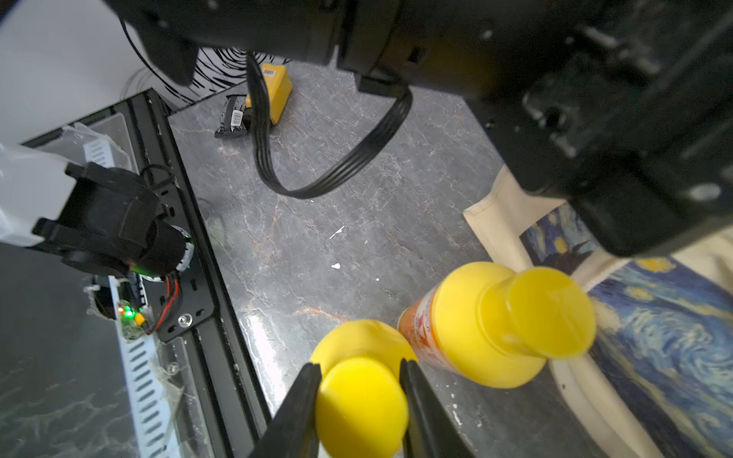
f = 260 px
Prompt: Which half of the photo could you skip when looking for the yellow cap at pixel 548,304, right or left?
Response: Left.

Prompt: If the robot kept only the left half of the image, would the yellow cap at pixel 548,304 still be visible?
Response: No.

